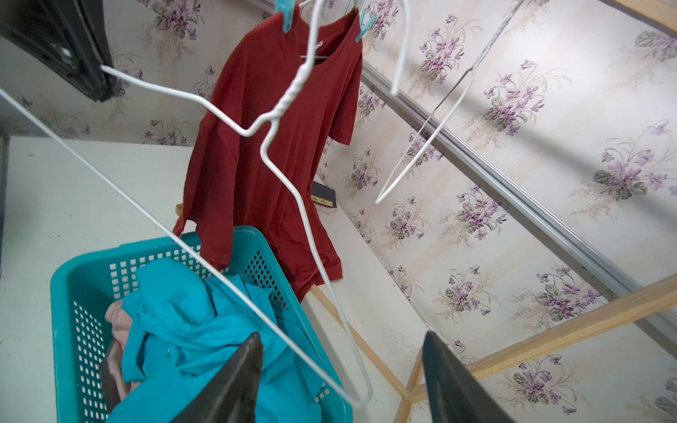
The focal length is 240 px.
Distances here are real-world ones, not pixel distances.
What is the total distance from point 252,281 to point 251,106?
28.4cm

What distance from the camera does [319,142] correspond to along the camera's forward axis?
59.2 cm

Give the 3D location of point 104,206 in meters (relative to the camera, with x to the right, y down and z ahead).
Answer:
(-0.458, -0.006, 0.458)

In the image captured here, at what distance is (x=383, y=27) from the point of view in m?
0.694

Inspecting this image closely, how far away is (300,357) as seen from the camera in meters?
0.336

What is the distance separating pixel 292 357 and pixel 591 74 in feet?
2.201

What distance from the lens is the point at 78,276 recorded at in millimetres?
294

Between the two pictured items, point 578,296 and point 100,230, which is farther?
point 578,296

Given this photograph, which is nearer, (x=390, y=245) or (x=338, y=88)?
(x=338, y=88)

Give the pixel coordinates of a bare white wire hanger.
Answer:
(290, 96)

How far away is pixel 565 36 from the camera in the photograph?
1.491ft

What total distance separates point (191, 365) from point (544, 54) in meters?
0.756

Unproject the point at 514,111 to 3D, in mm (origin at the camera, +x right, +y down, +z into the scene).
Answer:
(379, -200, 517)

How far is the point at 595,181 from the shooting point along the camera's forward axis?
445 mm

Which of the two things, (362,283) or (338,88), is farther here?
(362,283)

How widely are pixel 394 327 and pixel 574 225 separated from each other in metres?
0.430

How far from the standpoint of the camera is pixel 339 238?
72.9 centimetres

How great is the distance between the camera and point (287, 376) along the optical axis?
28.9 centimetres
